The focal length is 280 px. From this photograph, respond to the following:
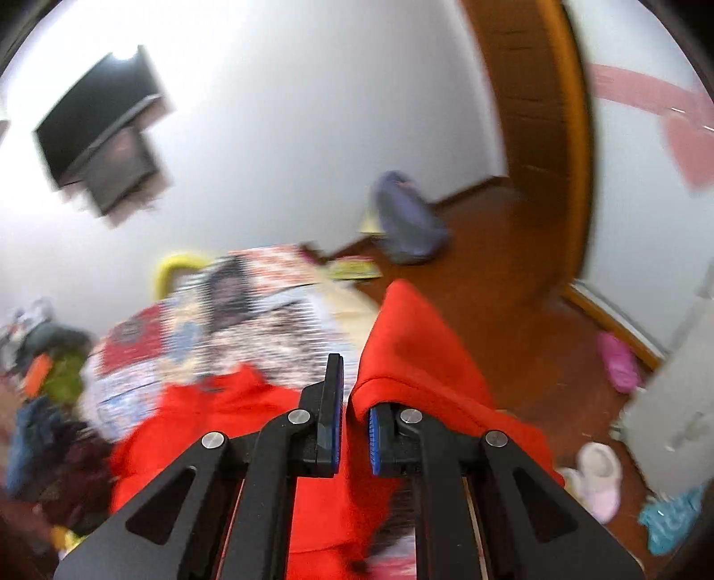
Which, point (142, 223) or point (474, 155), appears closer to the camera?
point (142, 223)

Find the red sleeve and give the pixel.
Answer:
[414,338]

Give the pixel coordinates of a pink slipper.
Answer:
(617, 362)

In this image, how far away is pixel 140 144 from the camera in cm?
80.0

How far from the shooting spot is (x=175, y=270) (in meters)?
1.229

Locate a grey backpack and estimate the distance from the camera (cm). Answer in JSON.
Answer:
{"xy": [406, 219], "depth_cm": 127.4}

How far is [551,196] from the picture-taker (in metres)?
1.235

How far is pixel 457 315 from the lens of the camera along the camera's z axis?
1038mm

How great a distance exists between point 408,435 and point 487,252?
4.450 feet

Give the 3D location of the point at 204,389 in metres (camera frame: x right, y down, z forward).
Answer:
(-0.263, 0.170, 0.429)

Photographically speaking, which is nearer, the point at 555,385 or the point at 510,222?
the point at 555,385

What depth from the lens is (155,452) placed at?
0.328 m

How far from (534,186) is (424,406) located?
182.6cm

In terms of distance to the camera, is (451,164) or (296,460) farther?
(451,164)

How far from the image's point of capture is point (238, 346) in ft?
1.630

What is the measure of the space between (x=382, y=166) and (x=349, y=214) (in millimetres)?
329

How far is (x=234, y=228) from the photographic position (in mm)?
1269

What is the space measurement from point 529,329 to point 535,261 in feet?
1.340

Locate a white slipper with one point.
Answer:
(593,473)

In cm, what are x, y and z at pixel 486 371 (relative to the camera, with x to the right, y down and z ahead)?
(46.4, 25.5, 82.3)

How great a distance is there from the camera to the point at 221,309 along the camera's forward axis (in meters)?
0.569
